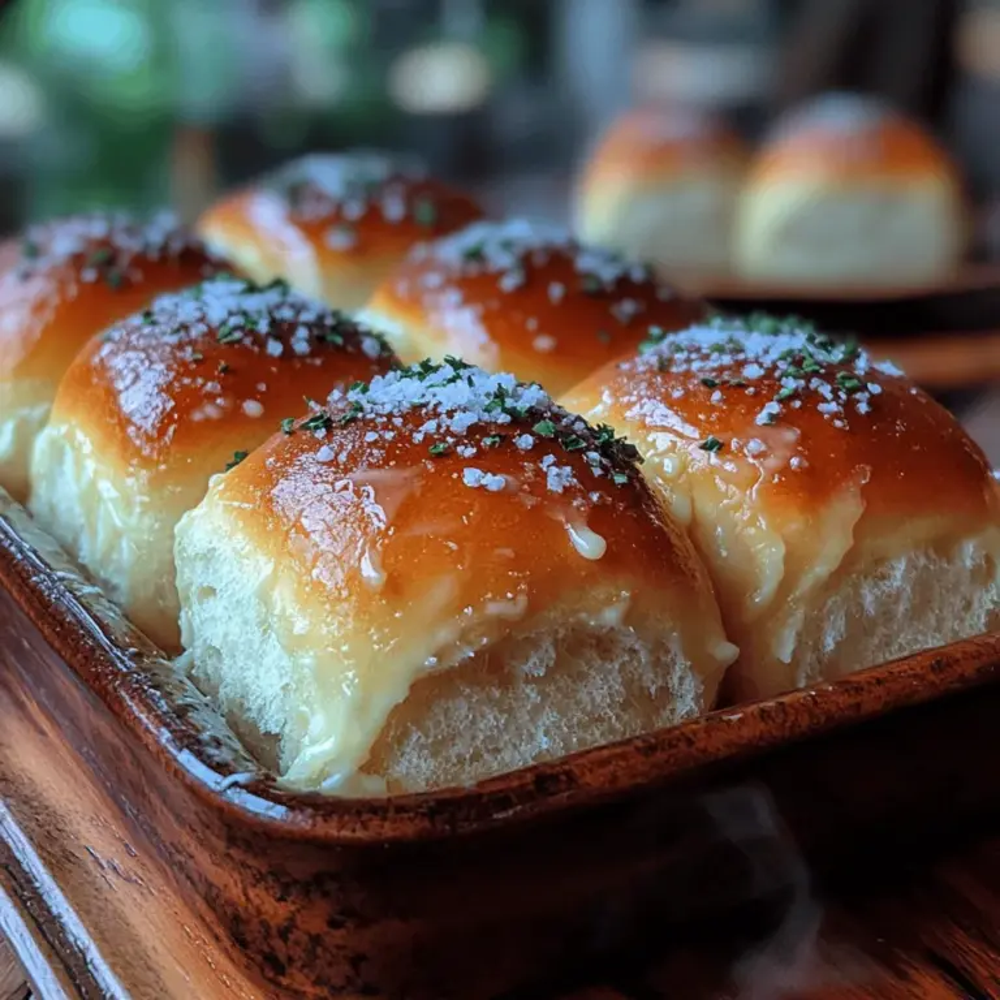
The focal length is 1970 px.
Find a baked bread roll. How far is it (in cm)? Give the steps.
Location: (442, 590)
Edges: (180, 582), (711, 594)
Size in pixels = √((711 - 180)² + (594 - 582)²) = 531 px
Actual size ≈ 7.5 cm
Distance from the camera = focal length · actual size / size in pixels = 1970 · 7.5 / 531 = 27.8 cm
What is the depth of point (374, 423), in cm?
29.6
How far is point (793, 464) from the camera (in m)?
0.304
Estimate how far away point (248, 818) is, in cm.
24.3
